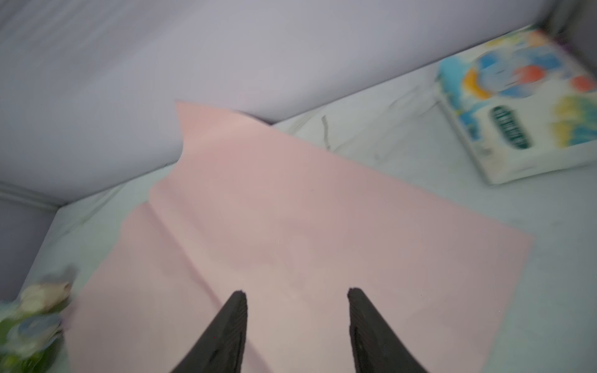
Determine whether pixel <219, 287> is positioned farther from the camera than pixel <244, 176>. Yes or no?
no
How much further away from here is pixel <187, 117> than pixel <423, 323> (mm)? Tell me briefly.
Pixel <187, 117> sits deeper in the scene than pixel <423, 323>, by 198 millimeters.
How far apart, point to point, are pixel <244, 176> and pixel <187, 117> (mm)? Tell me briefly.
A straight line from pixel <244, 176> to pixel <187, 117> would be 158 millimeters long.
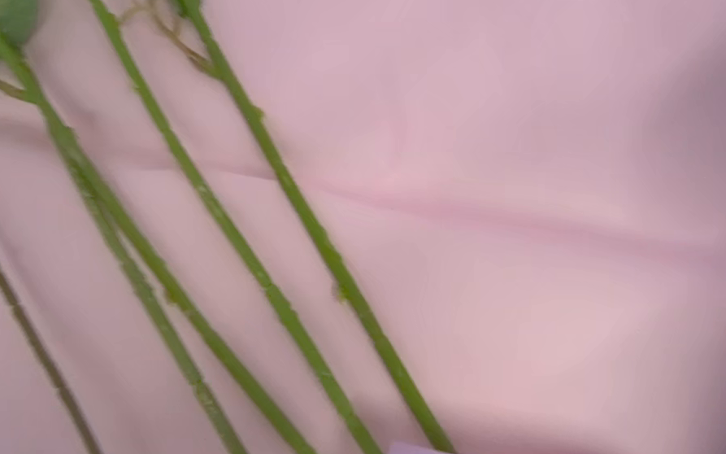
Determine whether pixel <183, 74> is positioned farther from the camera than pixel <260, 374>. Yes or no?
yes
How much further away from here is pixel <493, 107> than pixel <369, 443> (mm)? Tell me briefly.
Pixel <493, 107> sits deeper in the scene than pixel <369, 443>, by 29 millimeters.
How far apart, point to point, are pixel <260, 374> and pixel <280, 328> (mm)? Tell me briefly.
A straight line from pixel <260, 374> to pixel <280, 328> would be 17 millimeters long.
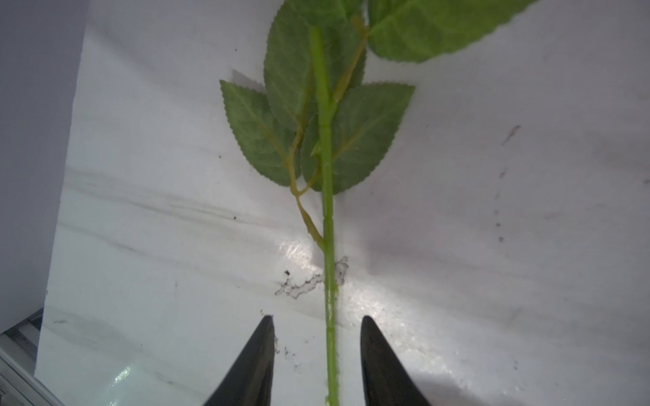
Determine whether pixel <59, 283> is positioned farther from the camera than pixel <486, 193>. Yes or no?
yes
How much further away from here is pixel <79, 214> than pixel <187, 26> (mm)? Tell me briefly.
Pixel <79, 214> sits deeper in the scene than pixel <187, 26>, by 52 millimeters.
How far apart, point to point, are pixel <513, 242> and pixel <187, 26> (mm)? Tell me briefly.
A straight line from pixel <513, 242> to pixel <187, 26> would be 169 millimeters long.
